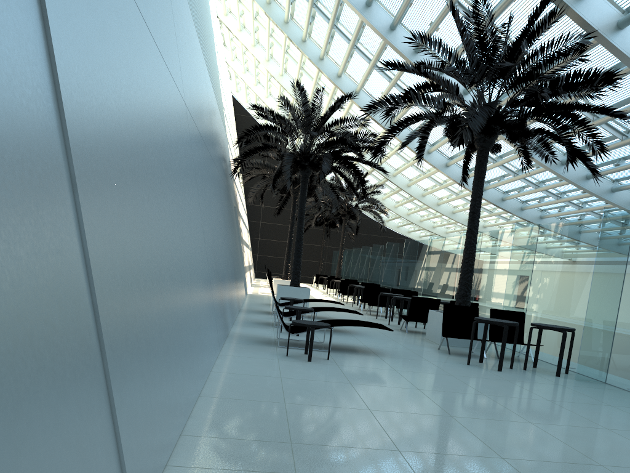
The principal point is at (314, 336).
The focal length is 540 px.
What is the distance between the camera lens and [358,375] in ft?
22.3

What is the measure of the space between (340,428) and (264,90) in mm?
32802

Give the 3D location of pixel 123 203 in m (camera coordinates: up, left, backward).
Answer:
(0.76, 1.09, -3.05)

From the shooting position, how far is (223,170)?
14089mm

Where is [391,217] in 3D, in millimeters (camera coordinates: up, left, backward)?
(8719, -5632, -39438)

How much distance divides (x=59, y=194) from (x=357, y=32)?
18.1 metres

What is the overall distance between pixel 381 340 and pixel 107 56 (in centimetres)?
816

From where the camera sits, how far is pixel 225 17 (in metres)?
26.6

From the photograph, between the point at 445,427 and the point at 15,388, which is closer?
the point at 15,388

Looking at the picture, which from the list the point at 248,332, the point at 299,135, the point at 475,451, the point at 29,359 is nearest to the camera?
the point at 29,359

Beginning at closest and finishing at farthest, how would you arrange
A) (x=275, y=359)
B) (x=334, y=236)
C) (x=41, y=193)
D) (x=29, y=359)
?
(x=29, y=359) < (x=41, y=193) < (x=275, y=359) < (x=334, y=236)

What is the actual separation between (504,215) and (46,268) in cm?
2747

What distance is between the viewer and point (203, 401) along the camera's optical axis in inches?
191

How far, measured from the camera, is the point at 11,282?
64.1 inches

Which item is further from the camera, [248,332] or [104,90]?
[248,332]

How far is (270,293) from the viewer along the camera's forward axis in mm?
22864

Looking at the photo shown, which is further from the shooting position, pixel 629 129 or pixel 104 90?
pixel 629 129

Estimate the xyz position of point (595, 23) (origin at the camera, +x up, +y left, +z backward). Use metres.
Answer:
(6.05, -5.44, -10.39)

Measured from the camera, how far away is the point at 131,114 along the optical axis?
3.55m

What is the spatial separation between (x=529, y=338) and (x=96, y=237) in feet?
25.5

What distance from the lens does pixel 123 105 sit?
3366mm

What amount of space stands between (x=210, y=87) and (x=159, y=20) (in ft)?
27.2

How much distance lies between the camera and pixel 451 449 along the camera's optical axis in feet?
13.8
